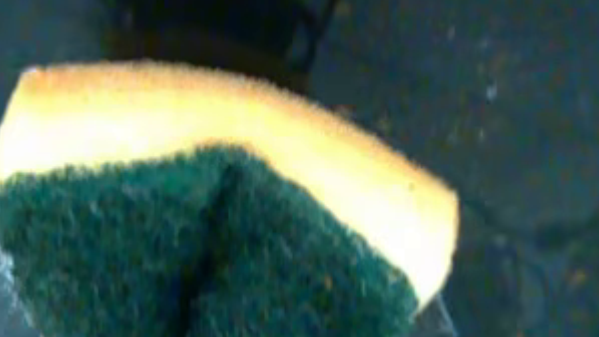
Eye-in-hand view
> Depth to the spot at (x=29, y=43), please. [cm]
12.5 centimetres
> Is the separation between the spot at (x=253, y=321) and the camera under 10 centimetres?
yes
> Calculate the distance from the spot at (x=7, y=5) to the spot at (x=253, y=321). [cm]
8.6 centimetres
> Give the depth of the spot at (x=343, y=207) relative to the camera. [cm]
8.1 centimetres
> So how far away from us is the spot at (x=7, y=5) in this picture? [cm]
12.2 centimetres
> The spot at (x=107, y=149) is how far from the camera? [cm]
7.6 centimetres
